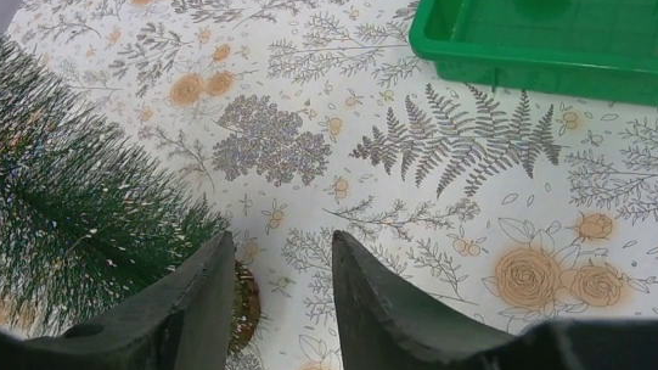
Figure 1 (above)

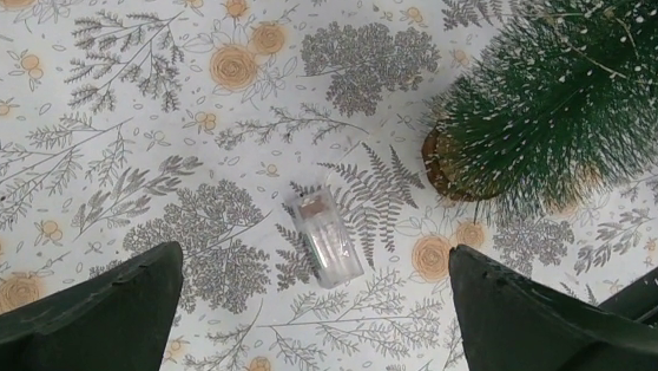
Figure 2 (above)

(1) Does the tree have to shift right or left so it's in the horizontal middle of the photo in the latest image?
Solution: Left.
